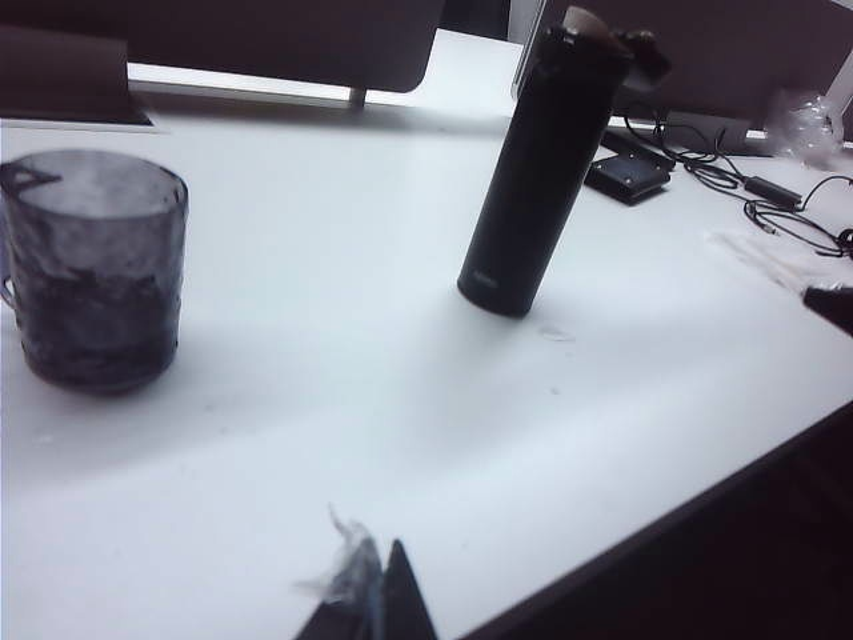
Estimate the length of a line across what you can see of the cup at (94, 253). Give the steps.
True span ≈ 12.1 cm
Endpoints: (94, 150), (94, 394)
Span in pixels = 394 − 150 = 244 px
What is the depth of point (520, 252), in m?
0.448
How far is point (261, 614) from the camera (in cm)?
23.3
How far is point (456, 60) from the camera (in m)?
1.398
